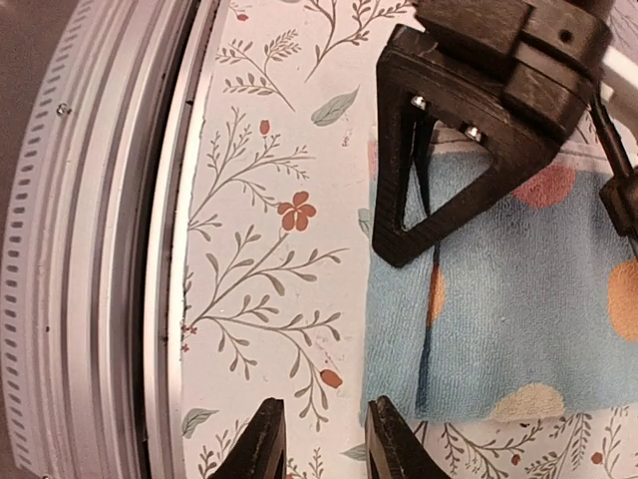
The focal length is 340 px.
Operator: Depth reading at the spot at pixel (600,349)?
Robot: ~4.6 in.
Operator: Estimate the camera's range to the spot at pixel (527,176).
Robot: ~3.4 in.
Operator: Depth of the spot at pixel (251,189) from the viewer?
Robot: ~6.5 in.
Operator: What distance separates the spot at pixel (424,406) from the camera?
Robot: ~5.1 in.
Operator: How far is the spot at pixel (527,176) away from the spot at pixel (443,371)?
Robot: ~3.4 in.
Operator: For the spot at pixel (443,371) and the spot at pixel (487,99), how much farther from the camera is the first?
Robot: ~1.7 in.
